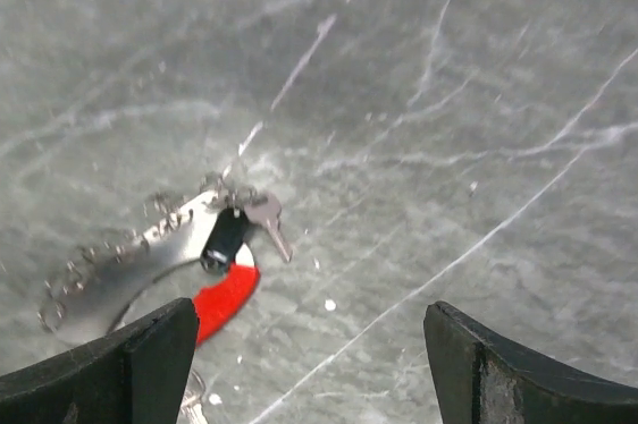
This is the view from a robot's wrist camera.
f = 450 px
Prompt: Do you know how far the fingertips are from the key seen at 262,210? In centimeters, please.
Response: 18.0 cm

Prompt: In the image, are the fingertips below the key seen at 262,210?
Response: yes

